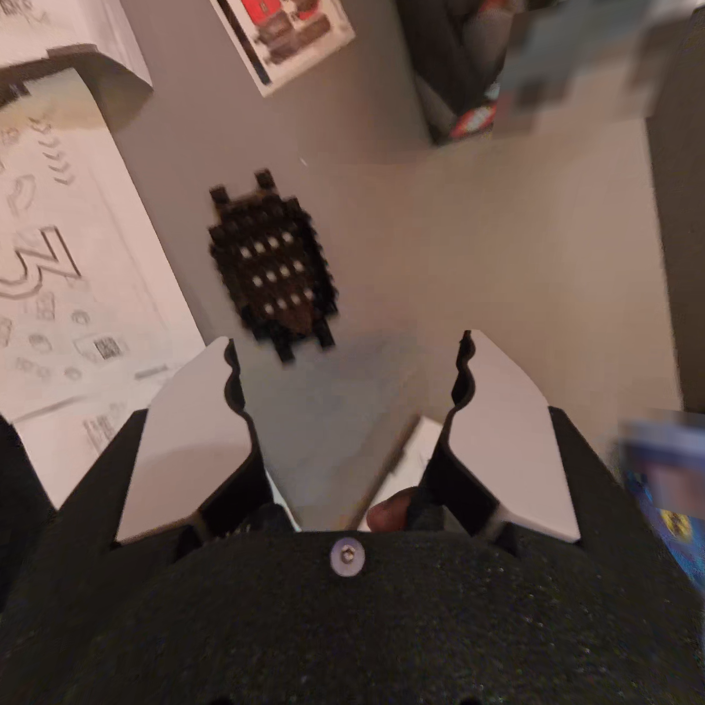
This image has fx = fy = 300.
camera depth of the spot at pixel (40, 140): 13.6 centimetres.
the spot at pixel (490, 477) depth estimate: 6.6 centimetres.
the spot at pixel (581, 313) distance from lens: 17.9 centimetres.
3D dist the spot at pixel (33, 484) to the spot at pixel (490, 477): 23.1 centimetres.
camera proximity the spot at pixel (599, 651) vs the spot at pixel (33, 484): The spot at pixel (599, 651).
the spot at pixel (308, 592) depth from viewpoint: 4.6 centimetres.
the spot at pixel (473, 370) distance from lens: 9.8 centimetres.
